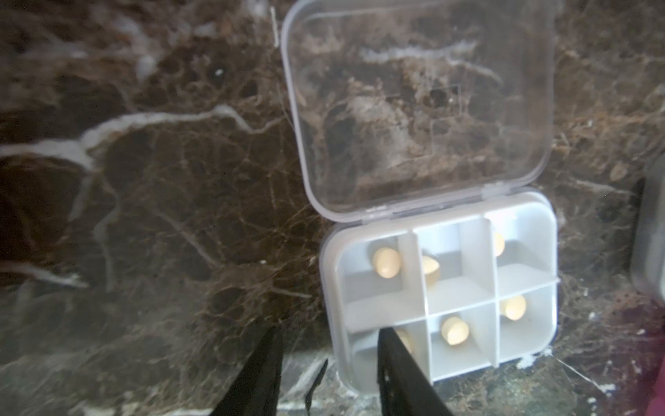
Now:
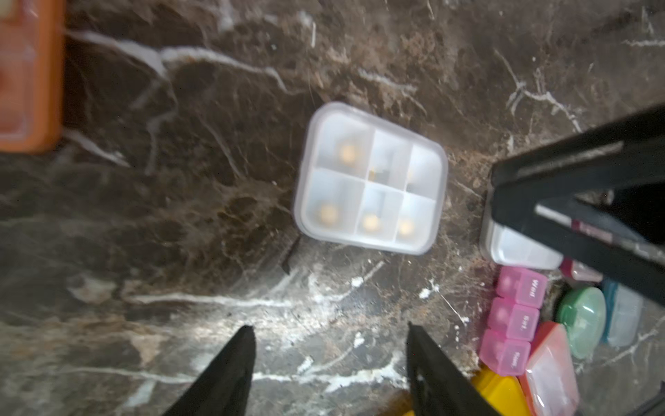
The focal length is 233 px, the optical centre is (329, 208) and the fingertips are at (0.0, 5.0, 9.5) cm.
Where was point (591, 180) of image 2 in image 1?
out of view
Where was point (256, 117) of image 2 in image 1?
[217, 181]
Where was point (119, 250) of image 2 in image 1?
[107, 376]
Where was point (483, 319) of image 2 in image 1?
[645, 383]
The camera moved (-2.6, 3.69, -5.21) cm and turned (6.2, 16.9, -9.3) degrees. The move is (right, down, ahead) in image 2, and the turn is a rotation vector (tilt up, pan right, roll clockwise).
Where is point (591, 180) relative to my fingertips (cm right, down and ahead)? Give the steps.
In image 1: out of view, so can't triangulate
Estimated depth: about 8.1 cm
Right of the camera = (x - centre x) * depth / focal length = (591 - 329) * 8.1 / 233 = 9.1 cm
Down from the camera = (y - centre y) * depth / focal length = (180 - 208) * 8.1 / 233 = -1.0 cm
From the fingertips = (right, down, depth) - fingertips = (9.1, -1.0, 8.1) - (0.0, 5.0, 9.5) = (9.1, -6.0, -1.4) cm
Would closing now pinch that exact spot? no
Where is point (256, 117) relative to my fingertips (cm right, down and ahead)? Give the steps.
In image 1: (217, 181)
Lens distortion: small
With the camera's turn undone = (217, 181) rotated by (-6.2, -16.9, 9.3) degrees = (123, 176)
Disparity in x = 123 - 256 = -133 px
Pixels from centre = 123 - 329 = -206 px
Depth = (focal length * move right - pixels from centre * move ahead) / disparity = (233 * (-2.6) - (-206) * (-5.21)) / (-133) = (-605.8 - 1073.26) / (-133) = -1679.06 / (-133) = 12.6 cm
Right of the camera: about -4.0 cm
Down from the camera: about -4.6 cm
From the fingertips = (right, down, depth) - fingertips = (-4.0, -4.6, 12.6) - (0.0, 5.0, 9.5) = (-4.0, -9.6, 3.1) cm
Would closing now pinch that exact spot? no
